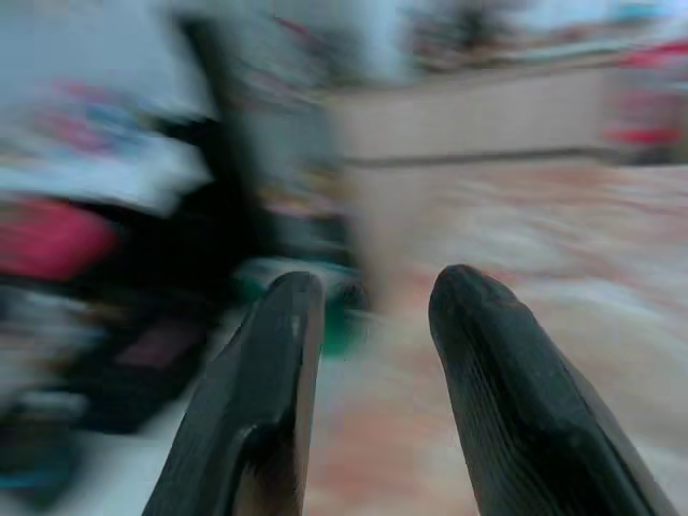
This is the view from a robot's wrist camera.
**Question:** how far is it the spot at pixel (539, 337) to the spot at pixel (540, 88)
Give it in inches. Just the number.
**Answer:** 36.9

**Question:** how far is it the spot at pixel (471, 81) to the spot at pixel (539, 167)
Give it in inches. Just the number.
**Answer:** 9.0

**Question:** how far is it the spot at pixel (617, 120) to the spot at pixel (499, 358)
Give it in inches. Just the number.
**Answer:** 38.0

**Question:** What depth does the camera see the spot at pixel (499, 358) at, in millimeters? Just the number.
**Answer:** 66

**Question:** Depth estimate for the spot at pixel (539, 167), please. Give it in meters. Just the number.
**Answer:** 0.917

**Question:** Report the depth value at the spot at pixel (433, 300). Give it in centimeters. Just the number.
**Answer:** 10.2

